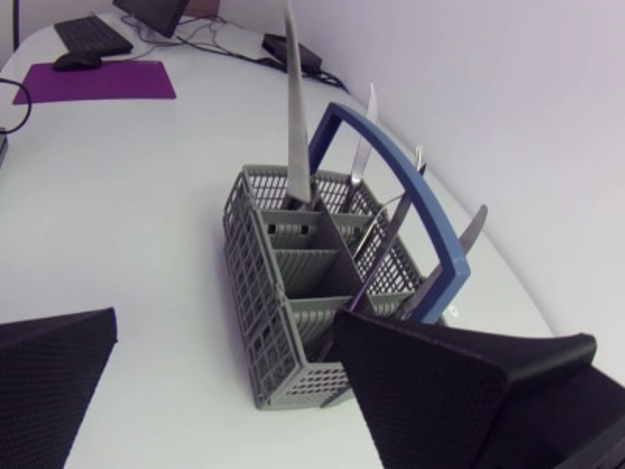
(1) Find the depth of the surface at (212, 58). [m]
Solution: About 0.926 meters from the camera.
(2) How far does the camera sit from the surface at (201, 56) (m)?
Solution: The surface at (201, 56) sits about 0.908 meters away.
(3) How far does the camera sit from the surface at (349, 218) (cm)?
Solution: Roughly 37.0 centimeters.
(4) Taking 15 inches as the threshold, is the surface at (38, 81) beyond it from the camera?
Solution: yep
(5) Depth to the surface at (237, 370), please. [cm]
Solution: Approximately 31.9 centimeters.
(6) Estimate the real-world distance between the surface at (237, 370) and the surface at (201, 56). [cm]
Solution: Somewhere around 91.1 centimeters.
